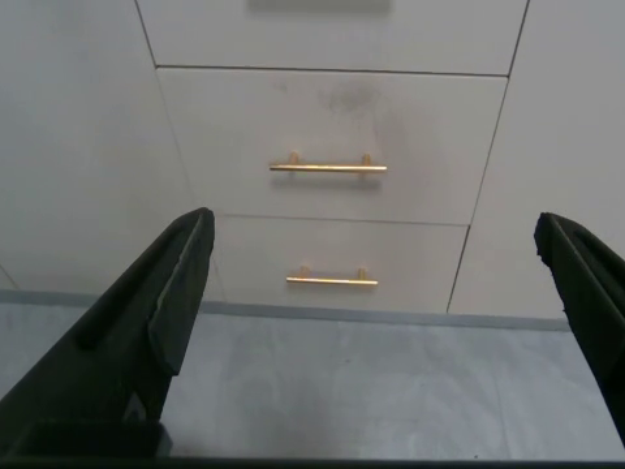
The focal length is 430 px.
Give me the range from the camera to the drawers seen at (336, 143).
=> Around 553 millimeters.
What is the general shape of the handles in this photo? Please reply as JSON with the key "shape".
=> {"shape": "straight bar"}
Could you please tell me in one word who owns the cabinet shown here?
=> Unknown
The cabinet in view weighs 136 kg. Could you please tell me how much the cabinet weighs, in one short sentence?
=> The cabinet weighs 136 kg.
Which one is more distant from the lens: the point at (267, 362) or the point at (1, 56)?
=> The point at (267, 362).
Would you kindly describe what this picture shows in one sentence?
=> The picture shows a pale cabinet front with gold-coloured handles above a grey floor, with a gripper's dark fingers at the left and right edges.
